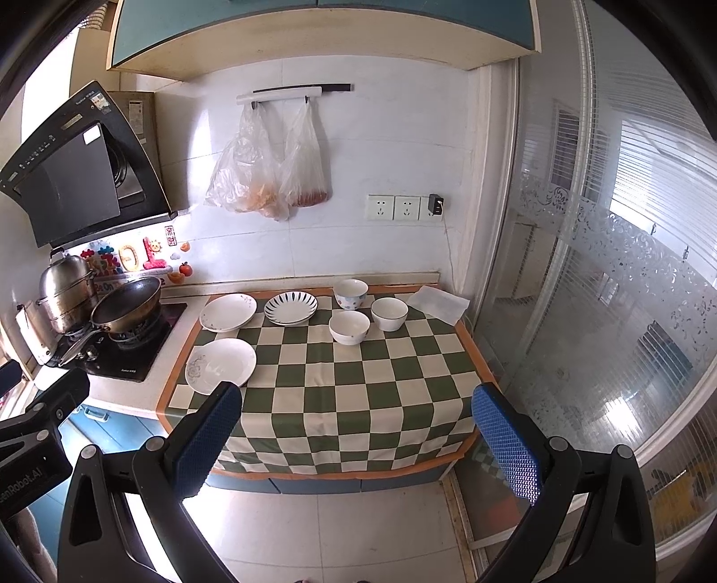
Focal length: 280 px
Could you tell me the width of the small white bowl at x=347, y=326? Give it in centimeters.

12.1 centimeters.

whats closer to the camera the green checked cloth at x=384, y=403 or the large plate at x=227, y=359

The green checked cloth.

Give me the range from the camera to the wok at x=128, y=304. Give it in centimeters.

81.6 centimeters.

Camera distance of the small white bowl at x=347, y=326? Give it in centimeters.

87.4 centimeters.

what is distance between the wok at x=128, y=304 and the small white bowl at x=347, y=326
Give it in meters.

0.876 meters.

